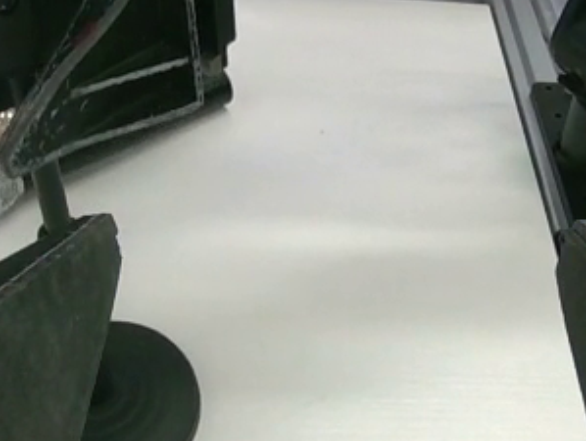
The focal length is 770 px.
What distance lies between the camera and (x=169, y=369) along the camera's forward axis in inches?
17.93

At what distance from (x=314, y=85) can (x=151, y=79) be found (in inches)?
15.45

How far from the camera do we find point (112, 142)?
583 millimetres

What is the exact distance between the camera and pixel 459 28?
2.456 ft

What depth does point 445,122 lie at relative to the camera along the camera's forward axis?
0.64m

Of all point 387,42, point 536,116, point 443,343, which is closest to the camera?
point 443,343

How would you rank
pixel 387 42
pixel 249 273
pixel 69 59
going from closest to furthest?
pixel 69 59, pixel 249 273, pixel 387 42

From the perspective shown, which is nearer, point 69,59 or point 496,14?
point 69,59

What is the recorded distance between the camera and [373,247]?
541mm

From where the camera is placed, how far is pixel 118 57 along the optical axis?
279 millimetres

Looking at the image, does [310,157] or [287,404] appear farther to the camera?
[310,157]

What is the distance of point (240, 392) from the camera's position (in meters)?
0.46

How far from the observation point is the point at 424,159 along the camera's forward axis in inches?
23.90

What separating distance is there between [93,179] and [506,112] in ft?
1.14

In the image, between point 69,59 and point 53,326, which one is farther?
point 69,59

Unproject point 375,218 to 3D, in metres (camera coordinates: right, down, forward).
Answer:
(0.060, -0.002, 0.561)

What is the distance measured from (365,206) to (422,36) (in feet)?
0.82

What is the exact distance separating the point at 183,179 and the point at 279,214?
0.263 ft

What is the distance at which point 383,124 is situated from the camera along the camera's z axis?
2.086 ft

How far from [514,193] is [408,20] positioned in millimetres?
254

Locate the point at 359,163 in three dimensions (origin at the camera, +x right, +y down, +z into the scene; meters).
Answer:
(0.053, -0.045, 0.600)

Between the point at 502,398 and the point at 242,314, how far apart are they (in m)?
0.17

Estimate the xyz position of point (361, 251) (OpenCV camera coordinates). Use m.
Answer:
(0.048, 0.021, 0.537)
